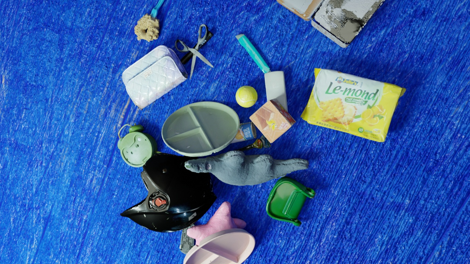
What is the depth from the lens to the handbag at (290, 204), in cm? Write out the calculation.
Edge pixels: (296, 180), (276, 220)
True size across the line of sight ≈ 13.0 cm
Size in the image = √((296 - 276)² + (220 - 180)²) = 45 px
Focal length ≈ 340 px
Depth = focal length · true size / size in the image = 340 · 13.0 / 45 = 98.2 cm
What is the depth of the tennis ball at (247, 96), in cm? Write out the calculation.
Edge pixels: (235, 96), (257, 96)
True size across the line of sight ≈ 6.7 cm
Size in the image = 257 - 235 = 22 px
Depth = focal length · true size / size in the image = 340 · 6.7 / 22 = 103.5 cm
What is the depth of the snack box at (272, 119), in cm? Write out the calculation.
Edge pixels: (261, 106), (284, 133)
True size across the line of sight ≈ 9.9 cm
Size in the image = √((284 - 261)² + (133 - 106)²) = 35 px
Depth = focal length · true size / size in the image = 340 · 9.9 / 35 = 96.2 cm
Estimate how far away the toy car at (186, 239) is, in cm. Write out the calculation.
Edge pixels: (191, 225), (186, 254)
True size across the line of sight ≈ 9.6 cm
Size in the image = √((191 - 186)² + (254 - 225)²) = 29 px
Depth = focal length · true size / size in the image = 340 · 9.6 / 29 = 112.6 cm
